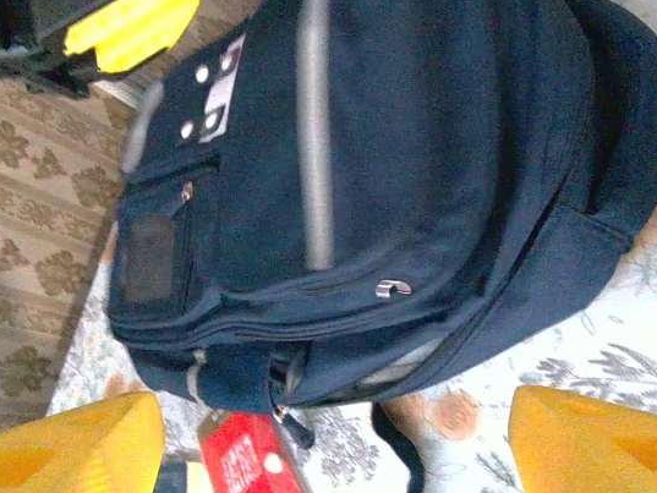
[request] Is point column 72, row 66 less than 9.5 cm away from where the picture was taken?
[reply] nope
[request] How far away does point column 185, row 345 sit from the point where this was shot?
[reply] about 38.0 cm
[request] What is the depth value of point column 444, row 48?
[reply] about 24.5 cm
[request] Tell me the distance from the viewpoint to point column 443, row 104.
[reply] about 24.1 cm
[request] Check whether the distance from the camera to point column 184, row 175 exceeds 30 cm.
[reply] yep
